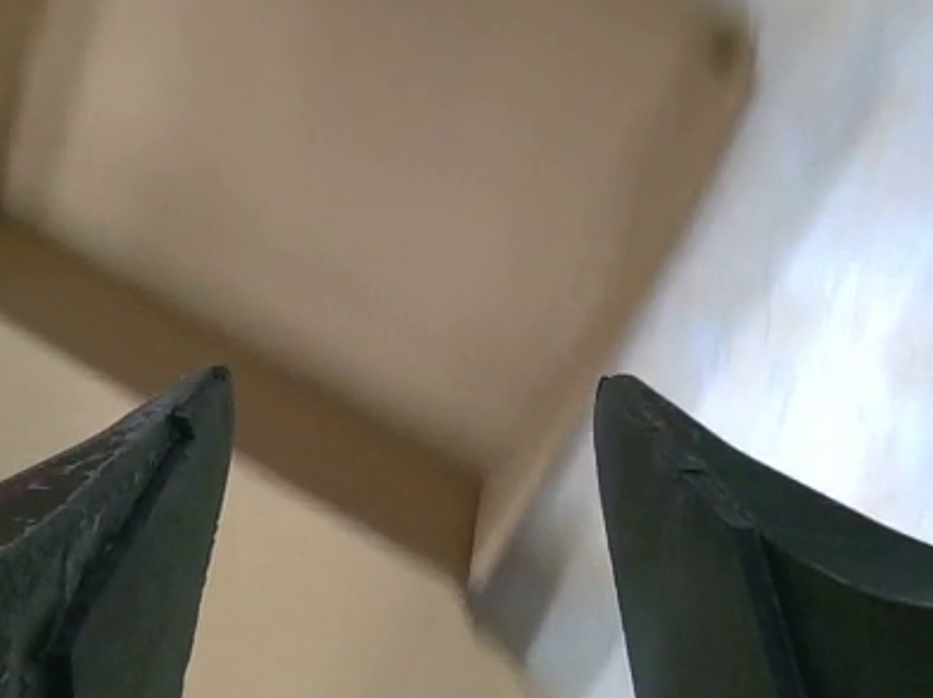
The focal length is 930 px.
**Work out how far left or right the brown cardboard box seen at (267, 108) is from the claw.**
57 mm to the left, roughly.

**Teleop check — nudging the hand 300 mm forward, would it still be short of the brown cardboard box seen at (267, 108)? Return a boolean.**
False

